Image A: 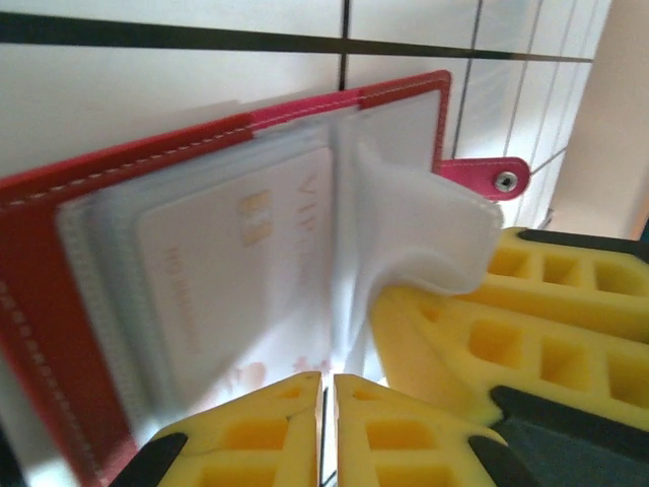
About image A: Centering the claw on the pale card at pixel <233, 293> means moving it 22 mm left and 21 mm up.
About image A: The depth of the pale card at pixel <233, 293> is 92 mm.
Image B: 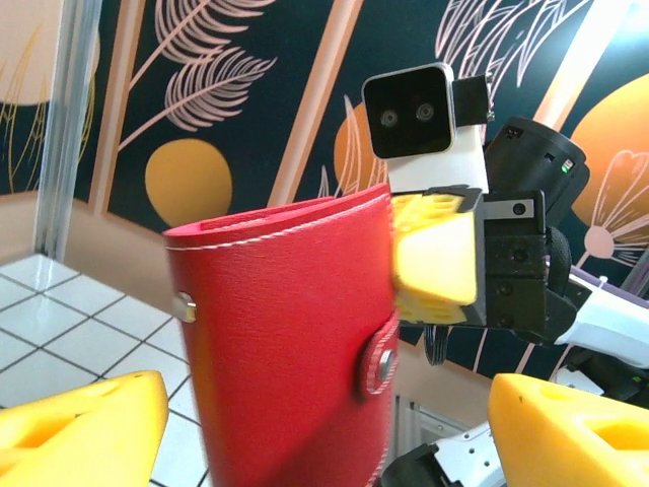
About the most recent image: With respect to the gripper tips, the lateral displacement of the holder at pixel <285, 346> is 10 mm left.
